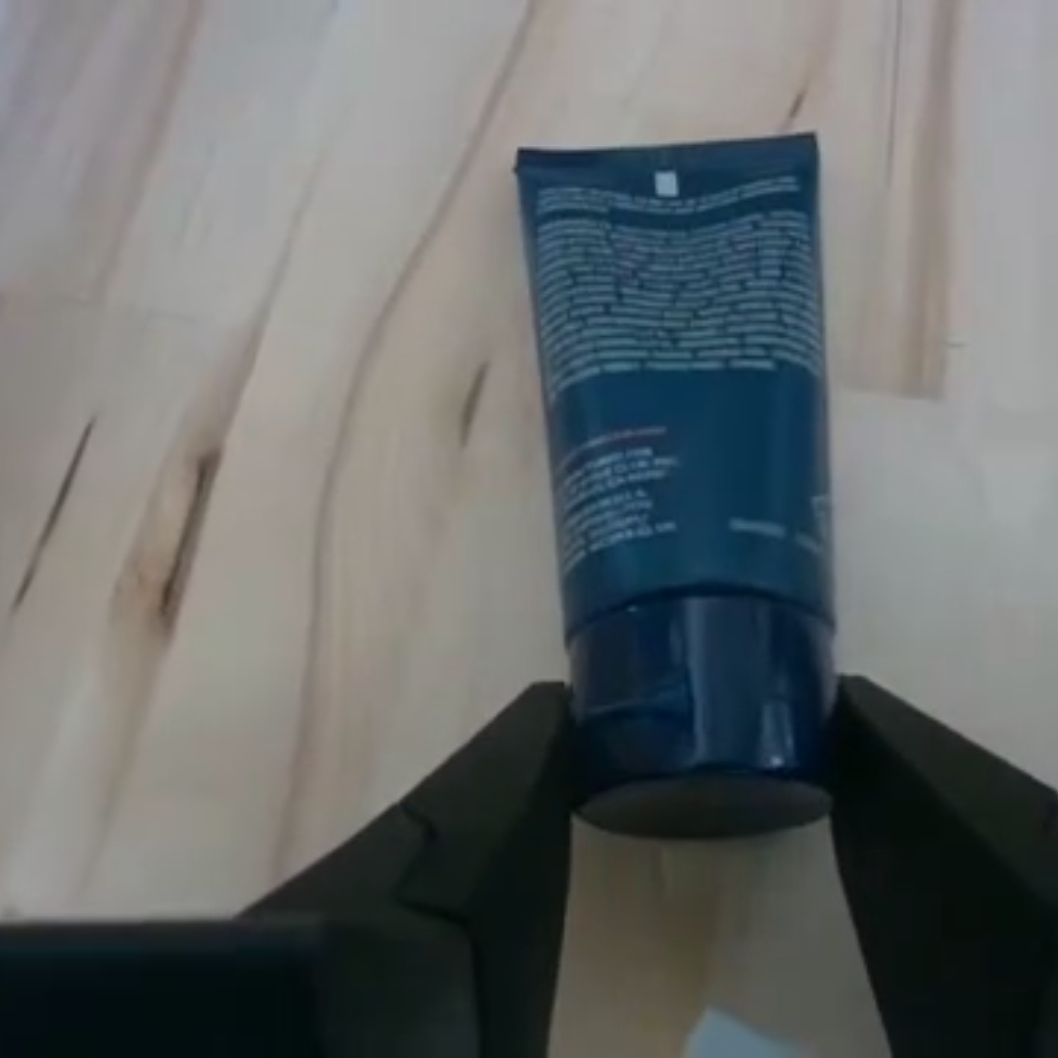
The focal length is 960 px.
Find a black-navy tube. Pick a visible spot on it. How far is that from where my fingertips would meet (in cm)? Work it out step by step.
Where the fingertips would meet: at (706, 705), depth ≈ 11.0 cm
Black-navy tube: at (674, 230), depth ≈ 12.4 cm
Ahead = object depth - fingertip depth = 12.4 - 11.0 = 1.4 cm
Right of the fingertips ≈ -0.3 cm
Down from the fingertips ≈ -5.9 cm
Distance = √(ahead² + right² + down²) = √(1.4² + (-0.3)² + (-5.9)²) = 6.1 cm
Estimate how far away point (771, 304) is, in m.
0.116
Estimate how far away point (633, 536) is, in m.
0.102
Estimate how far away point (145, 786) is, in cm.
12.3
